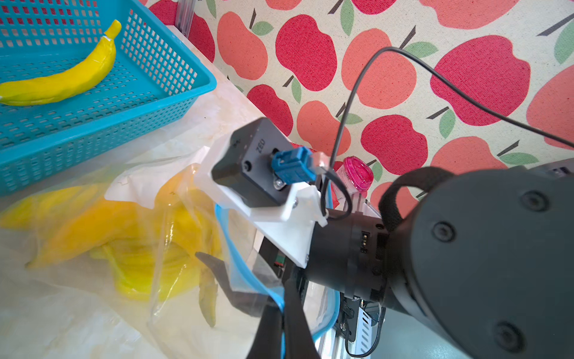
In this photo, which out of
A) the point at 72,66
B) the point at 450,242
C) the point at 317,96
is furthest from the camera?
the point at 317,96

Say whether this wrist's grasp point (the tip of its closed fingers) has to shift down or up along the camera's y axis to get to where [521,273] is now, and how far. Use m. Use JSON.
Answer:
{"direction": "up", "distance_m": 0.023}

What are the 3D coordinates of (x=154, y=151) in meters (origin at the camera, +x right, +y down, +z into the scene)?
(-0.231, -0.041, 0.361)

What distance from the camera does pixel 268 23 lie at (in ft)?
1.803

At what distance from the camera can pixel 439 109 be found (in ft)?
1.603

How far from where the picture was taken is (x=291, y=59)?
22.41 inches

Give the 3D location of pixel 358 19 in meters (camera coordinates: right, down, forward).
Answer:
(0.176, -0.341, 0.467)

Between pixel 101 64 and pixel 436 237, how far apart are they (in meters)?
0.494

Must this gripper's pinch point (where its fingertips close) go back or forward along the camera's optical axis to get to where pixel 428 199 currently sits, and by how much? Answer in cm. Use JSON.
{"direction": "back", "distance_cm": 2.4}

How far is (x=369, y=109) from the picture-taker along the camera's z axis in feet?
1.802

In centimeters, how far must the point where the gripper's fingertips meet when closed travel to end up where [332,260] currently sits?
4.6

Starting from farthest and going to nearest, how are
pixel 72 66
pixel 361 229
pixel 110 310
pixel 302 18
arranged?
pixel 302 18 → pixel 72 66 → pixel 110 310 → pixel 361 229

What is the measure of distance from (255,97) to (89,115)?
440 millimetres

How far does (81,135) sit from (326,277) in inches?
10.55

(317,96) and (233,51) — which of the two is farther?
(233,51)

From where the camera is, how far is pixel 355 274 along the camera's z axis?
126 mm

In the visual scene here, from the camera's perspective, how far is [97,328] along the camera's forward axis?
8.70 inches

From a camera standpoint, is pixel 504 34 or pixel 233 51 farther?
pixel 233 51

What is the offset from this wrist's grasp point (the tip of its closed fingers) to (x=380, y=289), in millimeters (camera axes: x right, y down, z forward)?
(60, 15, 29)

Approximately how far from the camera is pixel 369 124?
570mm

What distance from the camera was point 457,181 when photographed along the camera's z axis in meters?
0.071

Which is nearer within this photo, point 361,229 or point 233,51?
point 361,229

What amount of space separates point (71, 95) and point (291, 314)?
440 millimetres

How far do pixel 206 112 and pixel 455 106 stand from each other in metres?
0.592

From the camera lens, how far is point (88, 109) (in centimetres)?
33.3

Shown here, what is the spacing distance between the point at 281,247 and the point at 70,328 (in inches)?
10.71

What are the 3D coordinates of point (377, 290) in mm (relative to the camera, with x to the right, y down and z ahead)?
(59, 68, 127)
